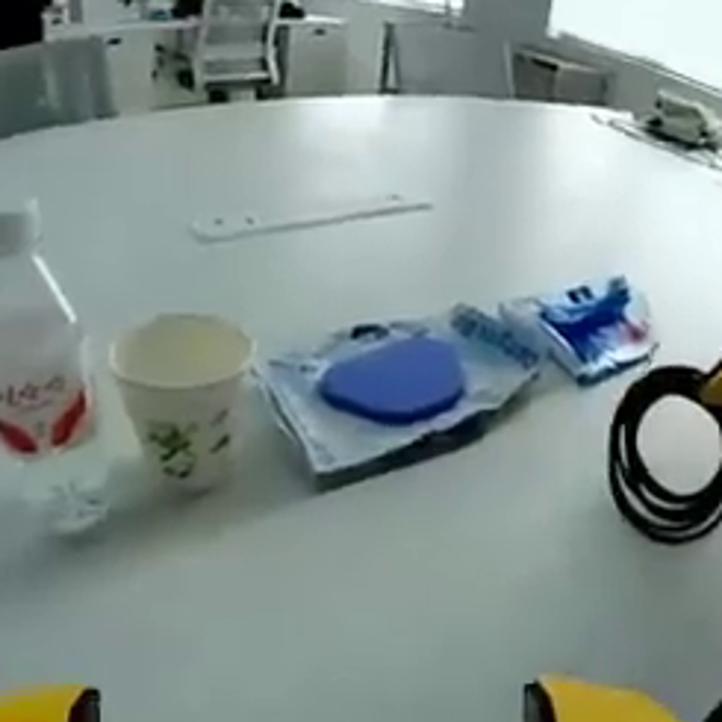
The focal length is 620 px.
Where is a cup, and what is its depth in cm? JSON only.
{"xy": [181, 363], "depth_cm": 33.9}
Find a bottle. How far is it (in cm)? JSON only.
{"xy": [22, 322], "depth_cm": 23.5}
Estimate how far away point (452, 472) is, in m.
0.37
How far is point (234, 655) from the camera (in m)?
0.27
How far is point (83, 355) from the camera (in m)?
0.26
